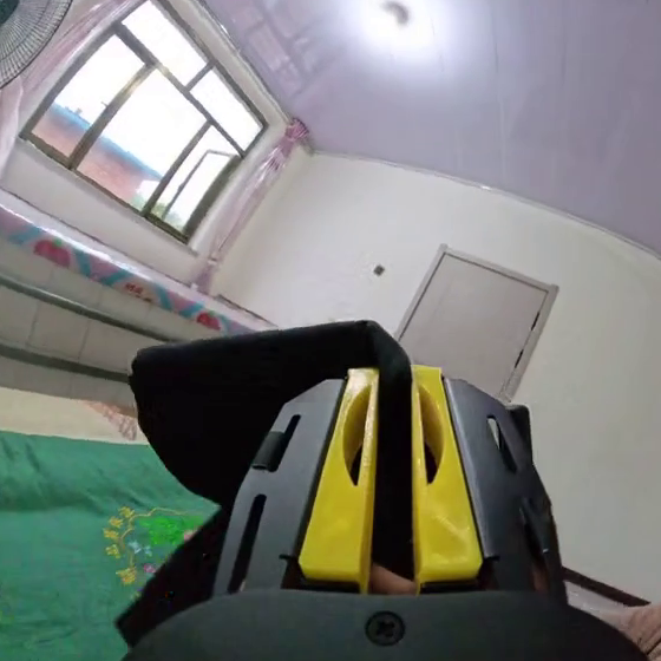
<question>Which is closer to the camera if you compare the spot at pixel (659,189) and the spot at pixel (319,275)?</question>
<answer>the spot at pixel (659,189)</answer>
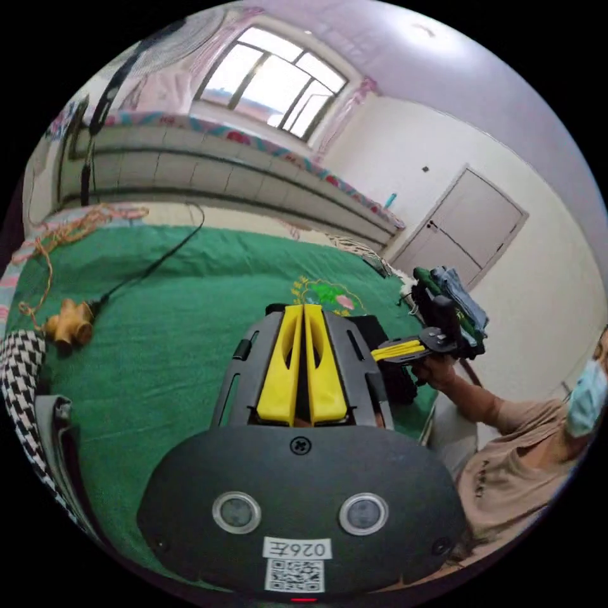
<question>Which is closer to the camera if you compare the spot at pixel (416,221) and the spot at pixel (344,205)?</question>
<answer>the spot at pixel (344,205)</answer>
